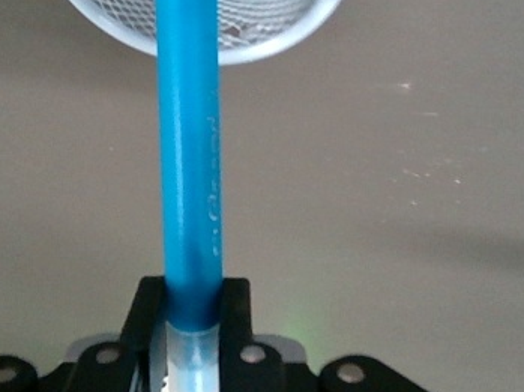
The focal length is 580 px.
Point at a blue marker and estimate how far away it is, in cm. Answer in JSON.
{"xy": [188, 29], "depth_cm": 13.6}
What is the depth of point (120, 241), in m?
0.470
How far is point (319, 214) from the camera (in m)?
0.401
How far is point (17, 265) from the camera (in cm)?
53.0
